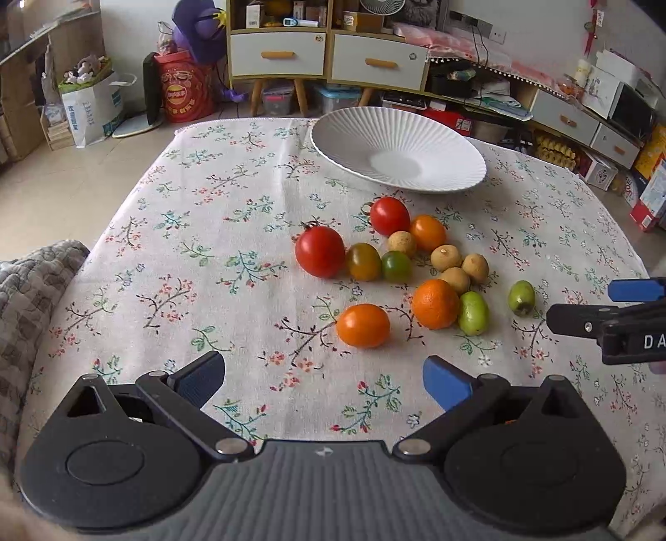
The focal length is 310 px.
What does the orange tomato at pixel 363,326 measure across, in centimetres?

3.6 centimetres.

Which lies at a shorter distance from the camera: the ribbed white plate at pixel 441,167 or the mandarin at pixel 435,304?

The mandarin.

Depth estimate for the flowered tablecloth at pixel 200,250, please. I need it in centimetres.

25.5 centimetres.

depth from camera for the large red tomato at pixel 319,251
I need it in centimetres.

22.6 centimetres.

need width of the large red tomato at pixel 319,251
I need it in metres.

0.038 metres.

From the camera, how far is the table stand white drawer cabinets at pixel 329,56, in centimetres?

91.3 centimetres.

